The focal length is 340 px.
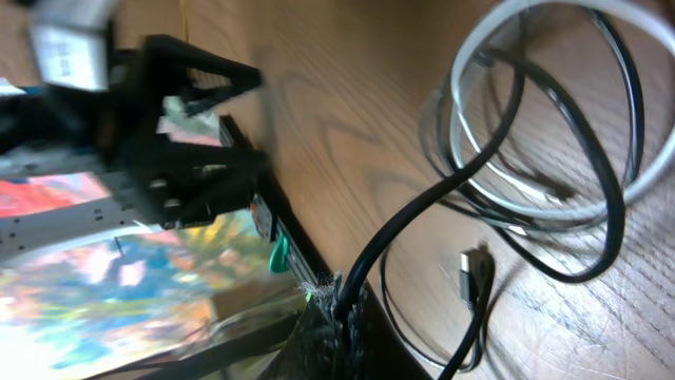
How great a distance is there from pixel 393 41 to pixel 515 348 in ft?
0.743

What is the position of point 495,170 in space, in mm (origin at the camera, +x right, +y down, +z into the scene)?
(96, -11, 204)

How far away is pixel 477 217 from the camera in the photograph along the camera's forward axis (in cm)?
22.3

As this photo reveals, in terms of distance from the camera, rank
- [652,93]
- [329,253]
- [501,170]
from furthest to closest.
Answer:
[329,253] → [501,170] → [652,93]

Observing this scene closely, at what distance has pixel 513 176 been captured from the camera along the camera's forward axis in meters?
0.195

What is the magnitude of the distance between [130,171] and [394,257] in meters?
0.218

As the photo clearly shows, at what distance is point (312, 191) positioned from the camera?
0.429m

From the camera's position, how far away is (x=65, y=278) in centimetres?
151.7

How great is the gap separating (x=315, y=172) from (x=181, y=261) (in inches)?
62.87

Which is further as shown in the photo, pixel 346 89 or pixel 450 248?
pixel 346 89

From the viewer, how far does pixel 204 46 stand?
767 millimetres

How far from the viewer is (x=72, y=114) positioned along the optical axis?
0.213 metres

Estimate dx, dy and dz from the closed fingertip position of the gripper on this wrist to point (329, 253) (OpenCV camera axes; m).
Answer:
(-0.006, 0.046, 0.329)

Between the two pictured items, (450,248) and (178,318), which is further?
(178,318)

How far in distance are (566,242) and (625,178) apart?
0.043 meters

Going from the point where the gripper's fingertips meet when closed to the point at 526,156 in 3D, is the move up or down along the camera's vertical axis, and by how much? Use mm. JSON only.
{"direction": "up", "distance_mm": 52}

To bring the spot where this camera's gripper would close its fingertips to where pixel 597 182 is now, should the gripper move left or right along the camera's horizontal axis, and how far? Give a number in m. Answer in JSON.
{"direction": "right", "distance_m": 0.123}

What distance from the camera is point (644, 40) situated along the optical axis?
5.31 inches

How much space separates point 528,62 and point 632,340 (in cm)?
14.3

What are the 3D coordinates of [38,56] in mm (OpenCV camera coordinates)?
(-153, -68, 175)

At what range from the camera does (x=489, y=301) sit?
0.746 ft

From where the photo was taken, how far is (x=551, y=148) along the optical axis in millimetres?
174

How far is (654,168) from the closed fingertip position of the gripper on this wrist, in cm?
14.7

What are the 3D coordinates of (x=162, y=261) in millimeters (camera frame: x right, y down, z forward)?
(-859, 364, 1705)

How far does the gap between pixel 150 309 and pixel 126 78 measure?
1.986 metres

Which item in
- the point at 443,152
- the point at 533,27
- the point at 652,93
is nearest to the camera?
the point at 652,93
